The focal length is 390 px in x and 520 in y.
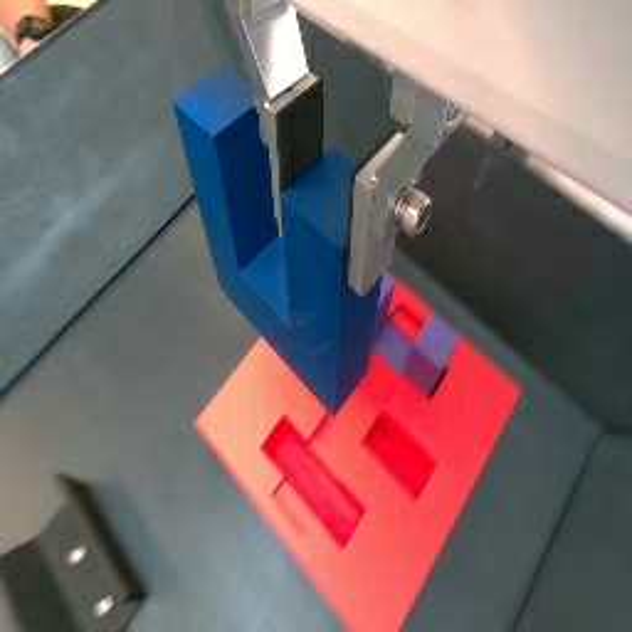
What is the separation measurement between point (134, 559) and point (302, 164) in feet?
1.26

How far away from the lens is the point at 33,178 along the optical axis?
0.46 m

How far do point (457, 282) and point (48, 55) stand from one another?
53.6cm

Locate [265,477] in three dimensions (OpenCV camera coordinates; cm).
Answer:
(-4.1, 11.4, 36.1)

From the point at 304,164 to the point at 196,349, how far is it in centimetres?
36.4

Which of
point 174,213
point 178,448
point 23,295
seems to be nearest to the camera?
point 178,448

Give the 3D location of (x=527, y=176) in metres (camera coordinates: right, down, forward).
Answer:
(0.190, -0.091, 0.333)

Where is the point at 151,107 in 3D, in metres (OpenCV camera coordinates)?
(-0.213, -0.212, 0.519)

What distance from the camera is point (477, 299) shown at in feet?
1.47

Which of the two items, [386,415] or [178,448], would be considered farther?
[178,448]

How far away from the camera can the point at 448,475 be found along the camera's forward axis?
0.35 metres

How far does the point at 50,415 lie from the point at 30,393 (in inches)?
1.48

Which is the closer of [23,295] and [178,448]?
[178,448]

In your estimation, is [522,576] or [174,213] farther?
[174,213]

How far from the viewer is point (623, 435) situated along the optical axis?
1.284 feet

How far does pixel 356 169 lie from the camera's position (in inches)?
4.31

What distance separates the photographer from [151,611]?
374mm

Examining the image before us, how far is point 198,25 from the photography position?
21.30 inches

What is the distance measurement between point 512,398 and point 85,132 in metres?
0.55

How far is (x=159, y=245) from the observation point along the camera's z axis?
0.53 m

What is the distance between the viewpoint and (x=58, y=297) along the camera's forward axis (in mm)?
479

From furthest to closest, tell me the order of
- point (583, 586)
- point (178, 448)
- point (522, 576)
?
point (178, 448), point (522, 576), point (583, 586)

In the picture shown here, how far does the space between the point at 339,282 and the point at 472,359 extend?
11.84 inches
